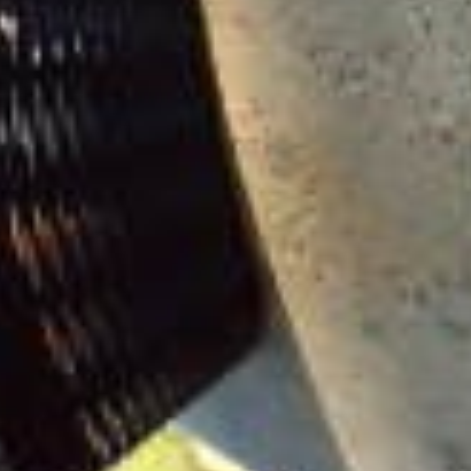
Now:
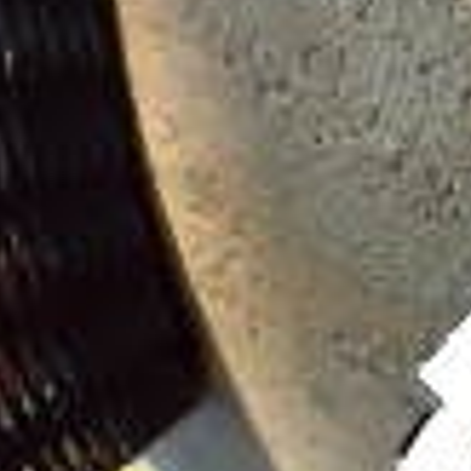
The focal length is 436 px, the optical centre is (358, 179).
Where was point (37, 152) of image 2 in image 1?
[143, 124]
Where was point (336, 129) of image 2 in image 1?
[403, 112]
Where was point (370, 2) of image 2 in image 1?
[434, 19]
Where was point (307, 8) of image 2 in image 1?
[383, 20]
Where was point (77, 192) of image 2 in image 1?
[174, 158]
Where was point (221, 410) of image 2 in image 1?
[280, 349]
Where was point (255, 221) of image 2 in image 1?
[328, 182]
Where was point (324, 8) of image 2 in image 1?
[397, 21]
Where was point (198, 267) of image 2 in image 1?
[270, 223]
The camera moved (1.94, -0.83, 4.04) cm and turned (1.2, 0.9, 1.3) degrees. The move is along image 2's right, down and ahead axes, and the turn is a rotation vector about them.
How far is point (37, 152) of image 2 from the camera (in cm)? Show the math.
In image 1: (143, 124)
Lens distortion: too large to triangulate
Depth by eye ≈ 13.4 cm
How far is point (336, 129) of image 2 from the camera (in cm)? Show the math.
In image 1: (403, 112)
Lens distortion: small
Without the rotation = (403, 112) rotated by (-1.2, -0.9, -1.3) degrees = (395, 120)
Shift in x = 395 - 336 = 59 px
Pixels from centre = 395 - 358 = 37 px
Depth = (focal length · move right - pixels from centre · move ahead) / shift = (436 · 1.94 - 37 · 4.04) / 59 = (845.84 - 149.48) / 59 = 696.36 / 59 = 11.8 cm
